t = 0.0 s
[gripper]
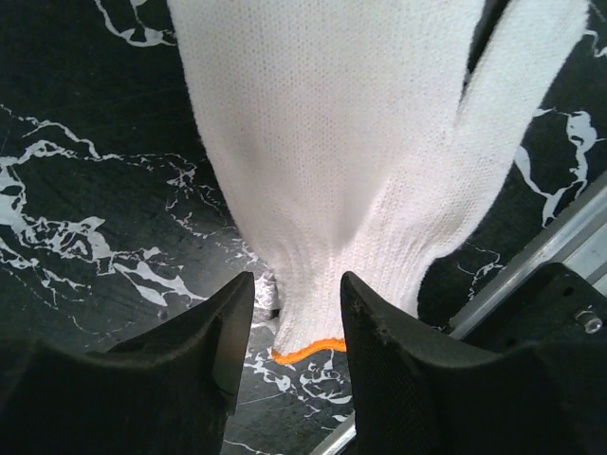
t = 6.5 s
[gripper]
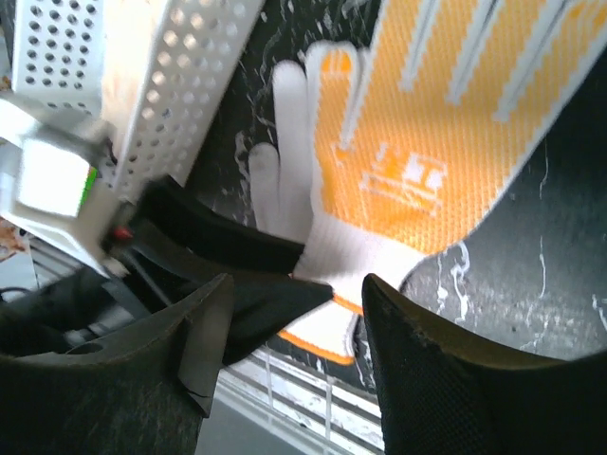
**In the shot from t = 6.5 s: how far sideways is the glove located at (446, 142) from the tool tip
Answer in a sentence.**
It's 0.085 meters to the right.

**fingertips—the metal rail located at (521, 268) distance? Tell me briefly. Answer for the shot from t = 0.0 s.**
Around 0.125 meters to the metal rail located at (521, 268).

